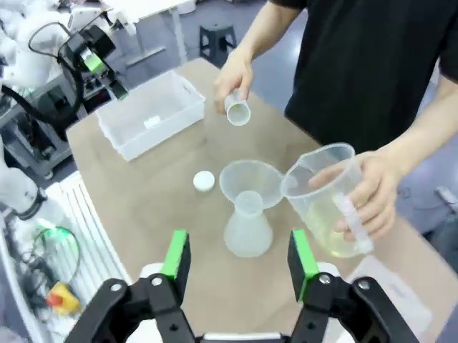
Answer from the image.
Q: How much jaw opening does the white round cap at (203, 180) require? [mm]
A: 54 mm
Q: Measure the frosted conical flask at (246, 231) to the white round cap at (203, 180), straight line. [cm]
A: 20 cm
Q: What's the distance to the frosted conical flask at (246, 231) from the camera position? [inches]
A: 19 in
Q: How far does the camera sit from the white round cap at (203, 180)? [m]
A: 0.63 m
